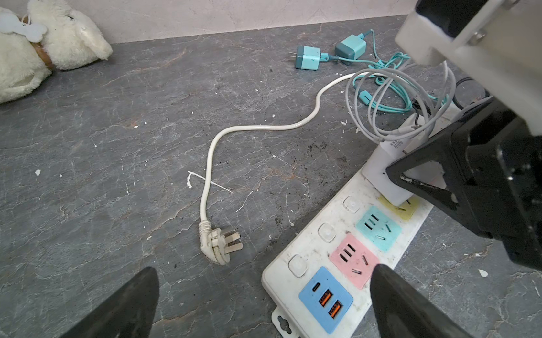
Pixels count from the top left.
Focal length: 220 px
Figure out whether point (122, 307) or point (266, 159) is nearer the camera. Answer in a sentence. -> Pretty sure it's point (122, 307).
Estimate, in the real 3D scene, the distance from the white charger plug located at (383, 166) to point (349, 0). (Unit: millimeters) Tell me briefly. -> Estimated: 535 mm.
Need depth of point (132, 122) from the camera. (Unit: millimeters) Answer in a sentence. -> That's 335 mm.
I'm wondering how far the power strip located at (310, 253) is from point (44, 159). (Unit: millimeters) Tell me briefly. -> About 370 mm apart.
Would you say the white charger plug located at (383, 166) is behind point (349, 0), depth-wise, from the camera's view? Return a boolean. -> False
